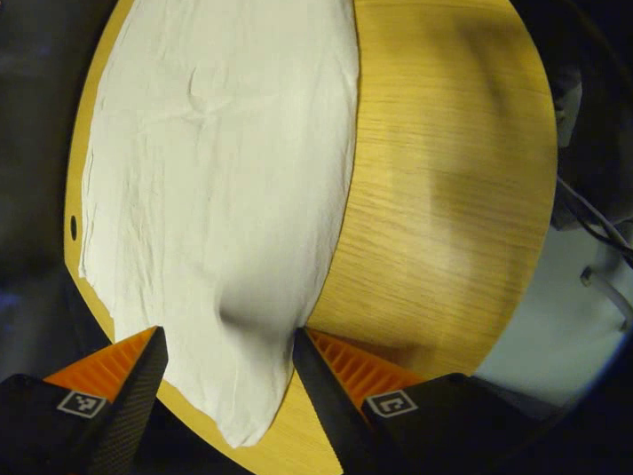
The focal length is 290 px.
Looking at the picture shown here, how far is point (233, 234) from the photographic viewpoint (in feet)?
0.559

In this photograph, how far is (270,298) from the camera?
160 mm

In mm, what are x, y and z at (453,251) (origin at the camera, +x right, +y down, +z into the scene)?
(60, 8, 112)

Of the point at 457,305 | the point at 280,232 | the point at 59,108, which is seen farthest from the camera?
the point at 59,108

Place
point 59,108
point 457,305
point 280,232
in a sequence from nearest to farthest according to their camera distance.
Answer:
1. point 457,305
2. point 280,232
3. point 59,108

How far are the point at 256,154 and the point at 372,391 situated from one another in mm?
149

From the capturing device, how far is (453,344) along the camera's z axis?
0.114m

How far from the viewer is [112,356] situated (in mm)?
94

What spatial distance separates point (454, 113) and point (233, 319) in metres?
0.182

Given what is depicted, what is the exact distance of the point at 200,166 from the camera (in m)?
0.183

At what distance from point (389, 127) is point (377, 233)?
0.055m

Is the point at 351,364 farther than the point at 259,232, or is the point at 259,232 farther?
the point at 259,232

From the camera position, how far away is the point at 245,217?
16.5 centimetres

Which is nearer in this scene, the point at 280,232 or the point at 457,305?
the point at 457,305

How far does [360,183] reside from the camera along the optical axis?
130mm

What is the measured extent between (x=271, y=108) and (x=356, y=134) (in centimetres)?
5.8

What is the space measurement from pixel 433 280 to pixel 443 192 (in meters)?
0.042

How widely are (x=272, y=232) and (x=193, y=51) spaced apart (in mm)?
193

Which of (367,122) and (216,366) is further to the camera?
(216,366)

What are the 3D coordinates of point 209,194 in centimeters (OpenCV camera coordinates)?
(-7.2, -3.3, 18.0)

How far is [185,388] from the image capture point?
0.222m

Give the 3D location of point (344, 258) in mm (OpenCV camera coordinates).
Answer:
(14, 12, 138)

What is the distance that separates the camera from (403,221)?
122 millimetres
